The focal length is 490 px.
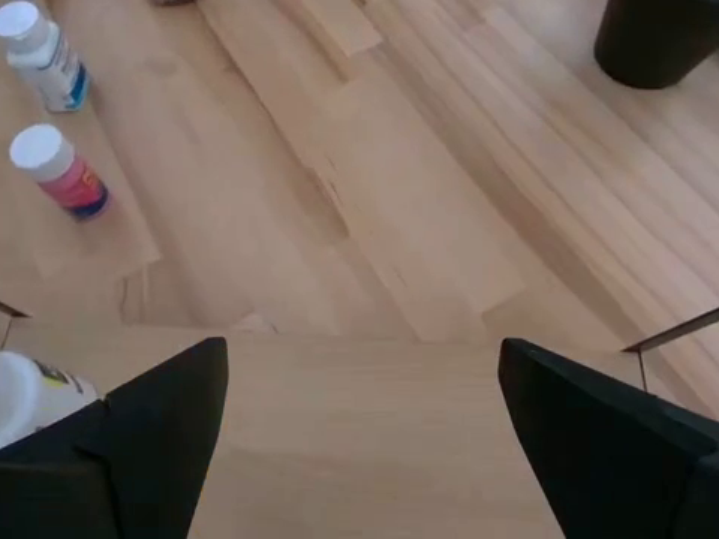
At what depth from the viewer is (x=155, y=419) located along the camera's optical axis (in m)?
0.068

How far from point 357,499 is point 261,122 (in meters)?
0.318

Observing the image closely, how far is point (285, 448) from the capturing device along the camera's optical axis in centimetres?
27.9

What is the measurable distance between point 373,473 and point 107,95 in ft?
1.345

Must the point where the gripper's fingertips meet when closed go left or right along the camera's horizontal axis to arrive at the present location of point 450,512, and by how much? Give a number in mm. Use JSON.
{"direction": "right", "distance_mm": 47}

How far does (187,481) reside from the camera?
3.17 inches

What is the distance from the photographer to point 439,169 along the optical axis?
0.411 m

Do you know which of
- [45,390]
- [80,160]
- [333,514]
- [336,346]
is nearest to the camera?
[45,390]

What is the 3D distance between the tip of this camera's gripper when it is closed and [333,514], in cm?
19.5

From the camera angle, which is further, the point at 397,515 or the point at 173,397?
the point at 397,515

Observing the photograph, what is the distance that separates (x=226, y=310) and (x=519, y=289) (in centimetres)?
21.8

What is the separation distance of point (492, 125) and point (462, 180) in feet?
0.212

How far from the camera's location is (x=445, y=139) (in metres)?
0.424

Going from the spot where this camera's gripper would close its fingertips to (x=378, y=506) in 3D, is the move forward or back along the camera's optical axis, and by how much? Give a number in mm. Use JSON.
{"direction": "forward", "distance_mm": 158}

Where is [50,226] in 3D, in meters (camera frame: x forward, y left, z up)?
(0.386, 0.259, 0.036)

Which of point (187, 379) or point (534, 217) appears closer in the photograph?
point (187, 379)

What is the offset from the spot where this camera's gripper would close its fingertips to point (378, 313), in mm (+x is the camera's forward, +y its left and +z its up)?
(250, -11, -13)

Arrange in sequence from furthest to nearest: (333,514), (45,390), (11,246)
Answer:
(11,246)
(333,514)
(45,390)

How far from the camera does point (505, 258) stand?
37.9 centimetres

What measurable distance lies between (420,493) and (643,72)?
39.0 cm

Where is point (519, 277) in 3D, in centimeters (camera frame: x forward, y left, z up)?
(37.3, -11.8, -0.6)

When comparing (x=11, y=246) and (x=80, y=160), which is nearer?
(x=80, y=160)

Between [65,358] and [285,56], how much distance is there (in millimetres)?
331

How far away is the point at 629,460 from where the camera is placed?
0.071 m

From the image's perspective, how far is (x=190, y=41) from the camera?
471 mm

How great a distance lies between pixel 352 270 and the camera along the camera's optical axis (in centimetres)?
37.4

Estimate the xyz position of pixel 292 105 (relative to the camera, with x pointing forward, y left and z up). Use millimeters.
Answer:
(438, 61, 149)
